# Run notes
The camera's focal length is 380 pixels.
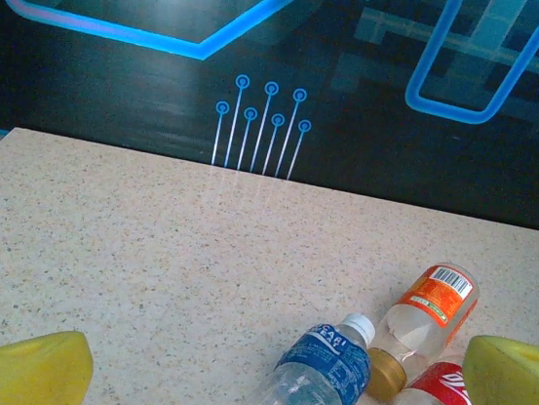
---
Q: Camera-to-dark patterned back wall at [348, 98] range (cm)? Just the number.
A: 48.5
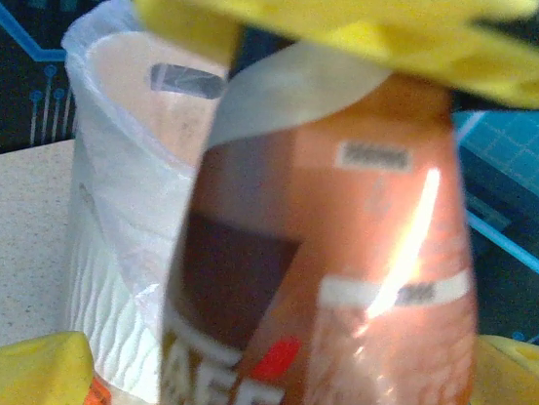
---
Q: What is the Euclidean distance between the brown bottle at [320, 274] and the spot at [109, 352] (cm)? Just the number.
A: 29.6
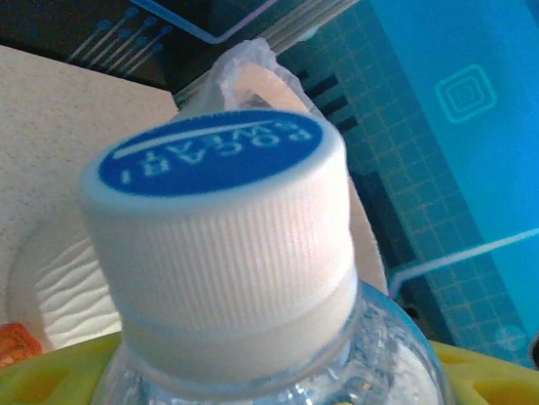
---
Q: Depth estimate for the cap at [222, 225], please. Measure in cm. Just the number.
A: 4.7
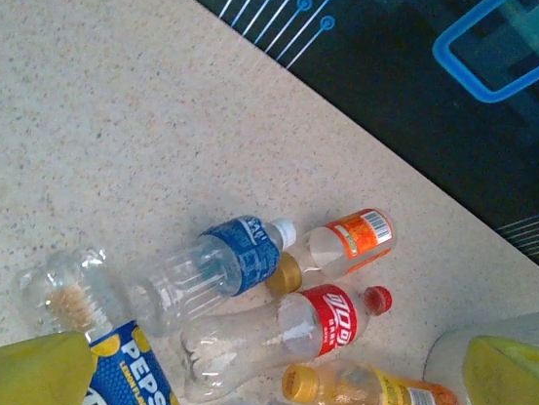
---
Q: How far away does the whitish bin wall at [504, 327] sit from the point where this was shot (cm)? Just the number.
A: 42.8
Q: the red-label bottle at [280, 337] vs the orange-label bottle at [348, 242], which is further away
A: orange-label bottle
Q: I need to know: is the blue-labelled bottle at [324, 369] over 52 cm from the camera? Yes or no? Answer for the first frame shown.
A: no
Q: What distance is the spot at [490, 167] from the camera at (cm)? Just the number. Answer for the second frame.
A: 58.0
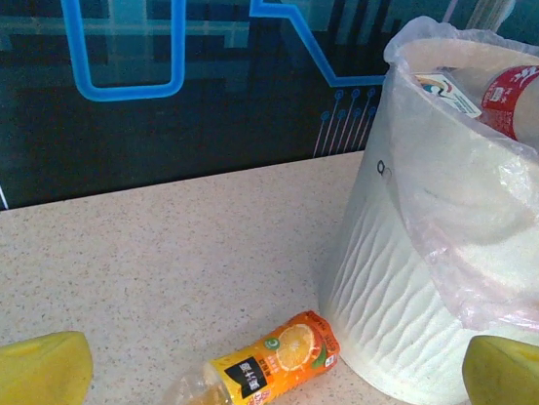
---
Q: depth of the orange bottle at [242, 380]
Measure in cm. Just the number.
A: 32.5
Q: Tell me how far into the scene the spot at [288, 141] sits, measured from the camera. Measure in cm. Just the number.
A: 67.7
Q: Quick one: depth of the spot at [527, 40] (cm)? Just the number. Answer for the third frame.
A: 57.3
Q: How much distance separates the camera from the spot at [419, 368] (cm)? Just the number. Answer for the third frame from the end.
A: 6.3
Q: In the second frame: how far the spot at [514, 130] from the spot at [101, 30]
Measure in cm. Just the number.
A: 55.1
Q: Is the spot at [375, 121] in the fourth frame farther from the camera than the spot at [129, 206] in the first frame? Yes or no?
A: yes
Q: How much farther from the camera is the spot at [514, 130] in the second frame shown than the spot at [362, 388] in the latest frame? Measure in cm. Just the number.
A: 15.0
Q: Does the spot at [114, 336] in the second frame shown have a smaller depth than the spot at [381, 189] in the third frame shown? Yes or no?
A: yes
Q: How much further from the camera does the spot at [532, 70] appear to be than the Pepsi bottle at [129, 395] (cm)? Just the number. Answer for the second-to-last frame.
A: 23.4
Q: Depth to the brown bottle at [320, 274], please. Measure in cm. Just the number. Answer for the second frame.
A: 5.3
